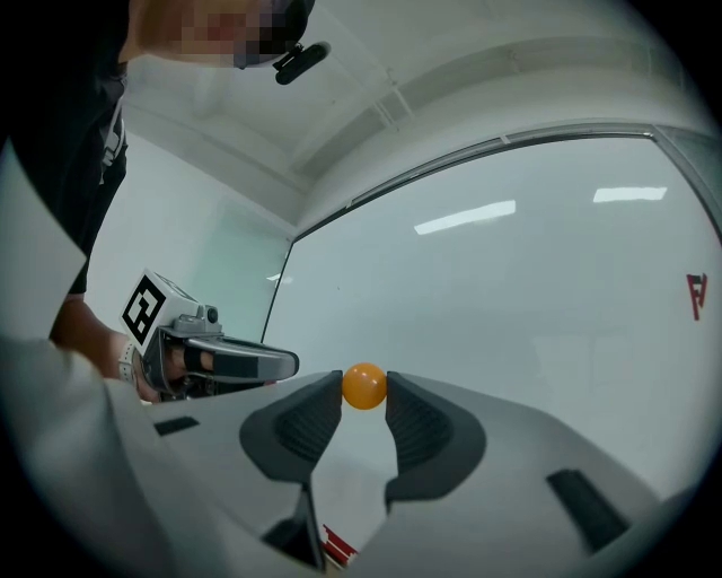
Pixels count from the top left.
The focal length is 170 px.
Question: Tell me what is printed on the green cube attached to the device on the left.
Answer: The cube is white, with a black-and-white square marker.

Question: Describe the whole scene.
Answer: A gripper with dark fingertips holds a small orange ball in front of a large, glossy white surface. On the left, a person in dark clothing holds another handheld device with a black-and-white marker on it. The room has pale walls and a white ceiling.

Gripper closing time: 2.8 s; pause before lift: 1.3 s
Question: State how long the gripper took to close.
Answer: The gripper took 2.8 s to close.

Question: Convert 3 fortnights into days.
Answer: Three fortnights are 42 days.

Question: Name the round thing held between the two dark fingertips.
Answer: An orange ball

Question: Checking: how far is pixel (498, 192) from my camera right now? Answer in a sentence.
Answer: I'd say 21.7 centimeters.

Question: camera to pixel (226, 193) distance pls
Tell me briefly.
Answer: Close to 132.6 centimeters.

